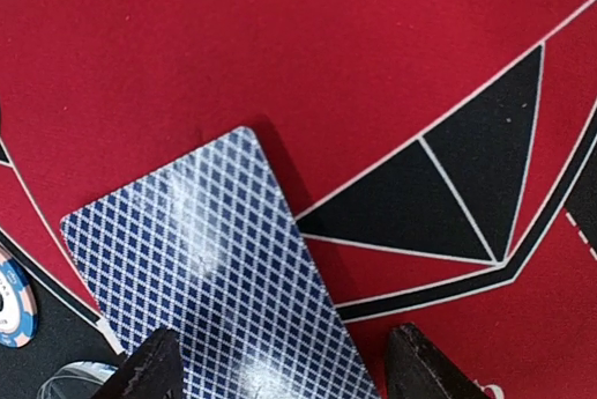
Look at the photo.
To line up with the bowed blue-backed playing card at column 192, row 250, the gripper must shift left.
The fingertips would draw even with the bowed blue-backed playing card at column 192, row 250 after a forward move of 1.1 cm.
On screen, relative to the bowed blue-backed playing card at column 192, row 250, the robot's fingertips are lower.
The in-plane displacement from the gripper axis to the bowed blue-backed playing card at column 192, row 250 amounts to 2.2 cm to the left and 2.4 cm up.
